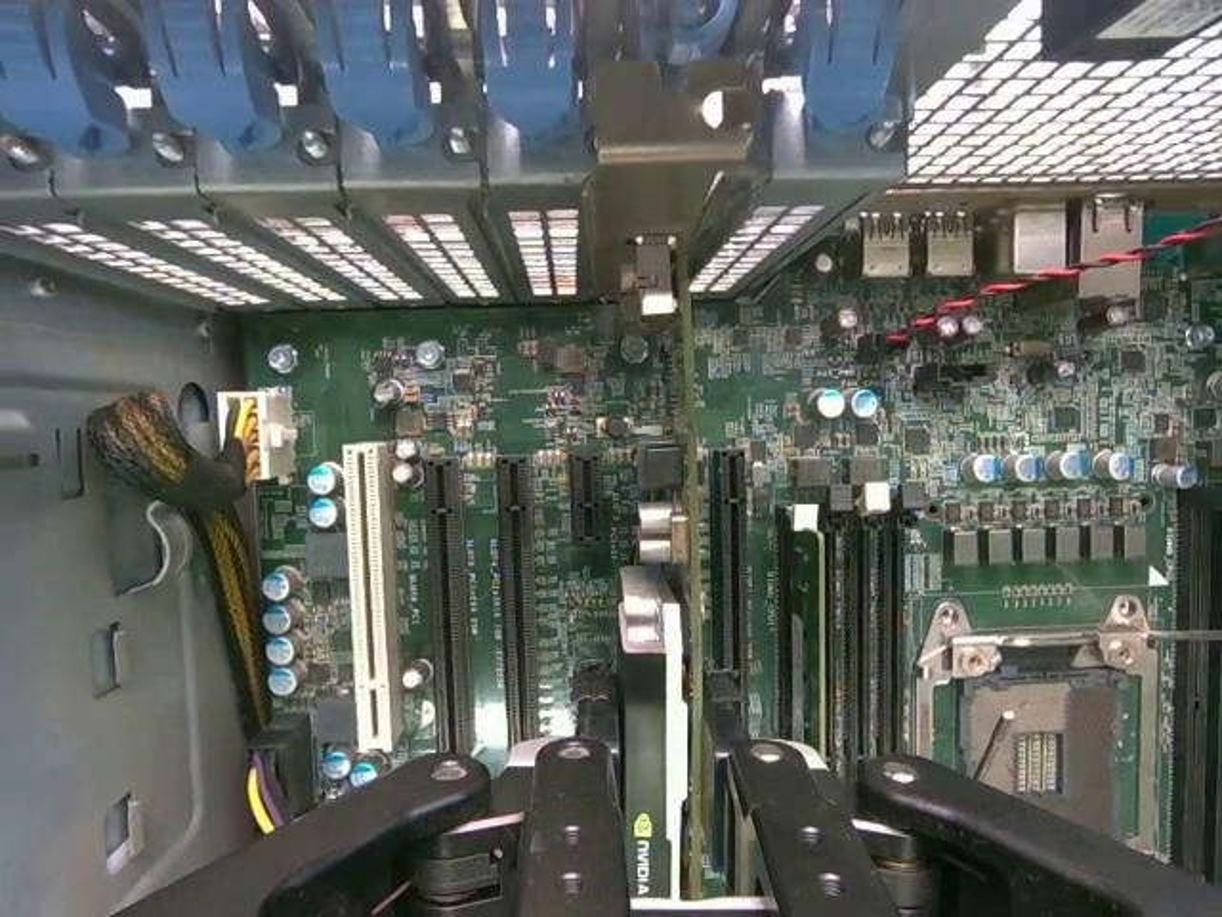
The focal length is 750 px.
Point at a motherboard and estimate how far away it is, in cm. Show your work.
Location: (940, 545)
Edge pixels: (257, 496), (1185, 555)
Apparent size = √((1185 - 257)² + (555 - 496)²) = 930 px
Actual size ≈ 27.9 cm
Depth = focal length · actual size / apparent size = 750 · 27.9 / 930 = 22.5 cm
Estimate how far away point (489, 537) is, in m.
0.22
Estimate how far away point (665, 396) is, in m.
0.22
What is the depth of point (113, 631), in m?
0.16
